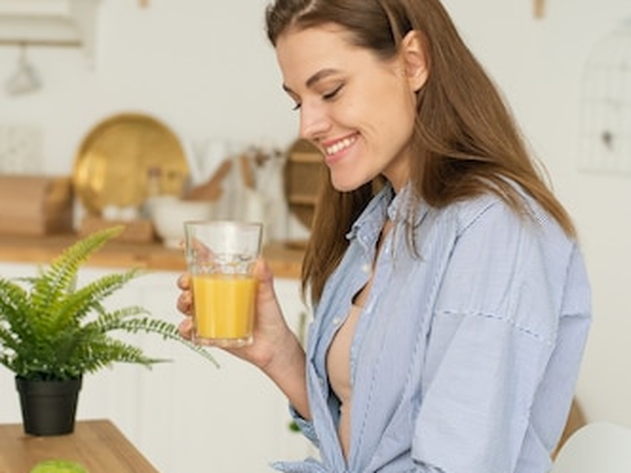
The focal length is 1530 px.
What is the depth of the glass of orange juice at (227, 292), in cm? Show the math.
Opposite edges: (222, 220), (222, 348)
Real size: about 15.8 cm
Size in the image = 348 - 220 = 128 px
Distance = focal length * real size / size in the image = 1530 * 15.8 / 128 = 188.9 cm
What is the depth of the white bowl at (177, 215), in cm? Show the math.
Opposite edges: (147, 208), (215, 208)
Real size: about 19.8 cm
Size in the image = 215 - 147 = 68 px
Distance = focal length * real size / size in the image = 1530 * 19.8 / 68 = 445.5 cm
